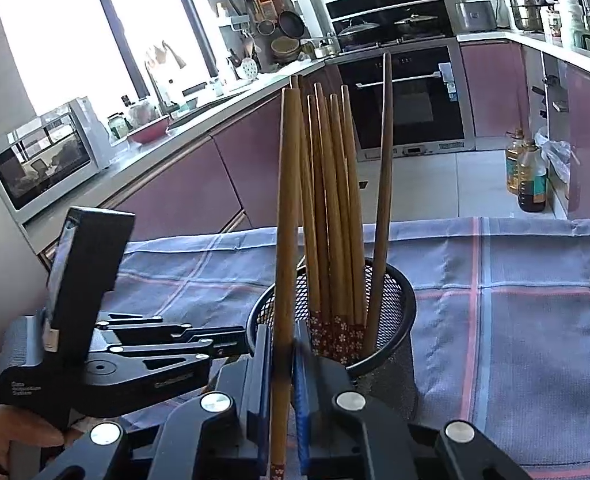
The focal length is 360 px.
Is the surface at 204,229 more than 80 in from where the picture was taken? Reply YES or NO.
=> NO
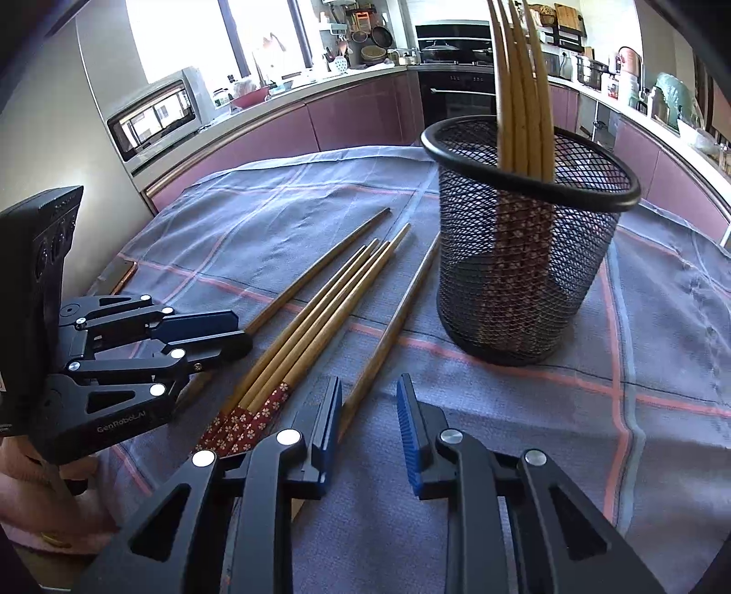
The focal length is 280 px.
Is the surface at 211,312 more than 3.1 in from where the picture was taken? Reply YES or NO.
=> YES
